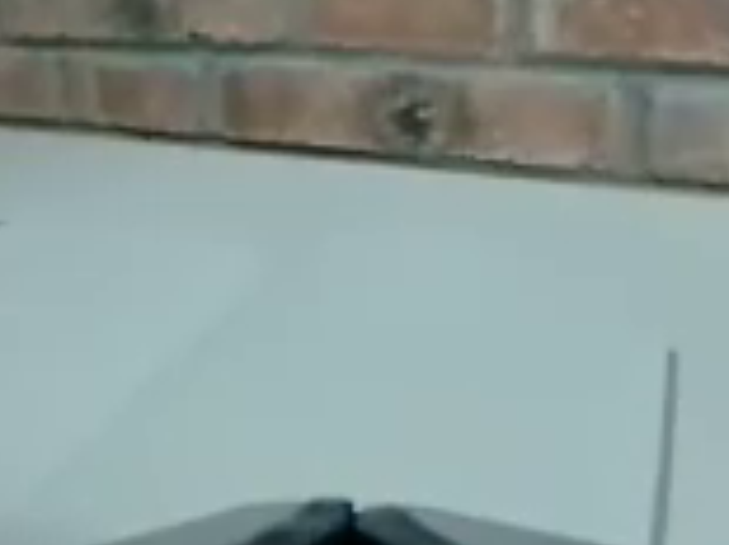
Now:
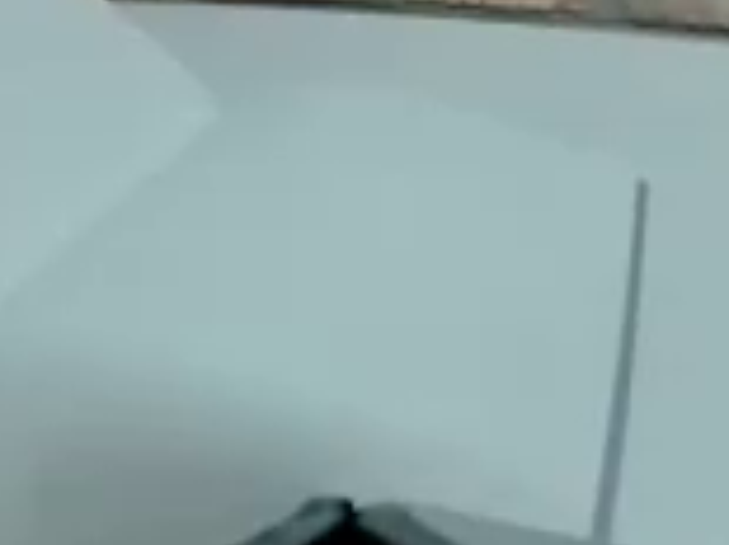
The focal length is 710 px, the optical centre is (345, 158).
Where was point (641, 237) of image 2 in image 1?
[671, 404]
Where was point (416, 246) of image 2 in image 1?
[462, 415]
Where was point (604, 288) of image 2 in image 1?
[639, 457]
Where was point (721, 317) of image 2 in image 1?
out of view
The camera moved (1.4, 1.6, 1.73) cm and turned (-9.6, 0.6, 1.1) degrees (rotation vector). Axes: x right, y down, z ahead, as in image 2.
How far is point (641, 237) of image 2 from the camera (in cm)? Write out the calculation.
Same point in image 1: (671, 404)
Lens distortion: too large to triangulate
Depth ≈ 18.9 cm
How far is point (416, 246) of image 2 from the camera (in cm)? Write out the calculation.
Same point in image 1: (462, 415)
Lens distortion: too large to triangulate
Depth ≈ 19.3 cm
